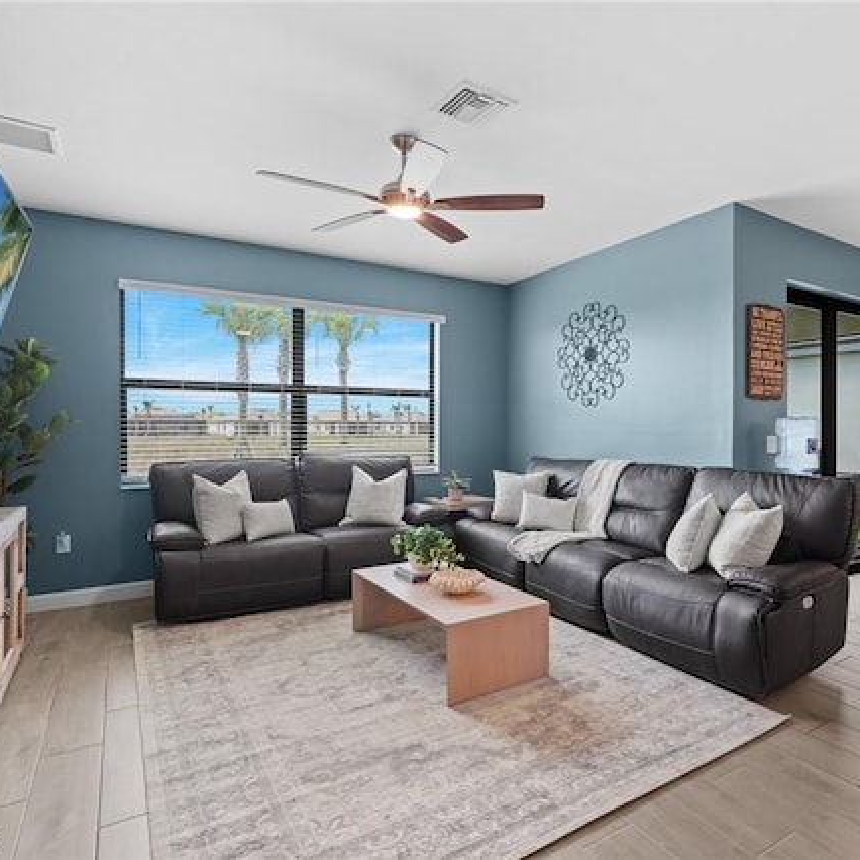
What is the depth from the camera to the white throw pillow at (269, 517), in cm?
417.0
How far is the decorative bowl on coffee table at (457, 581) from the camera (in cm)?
313.6
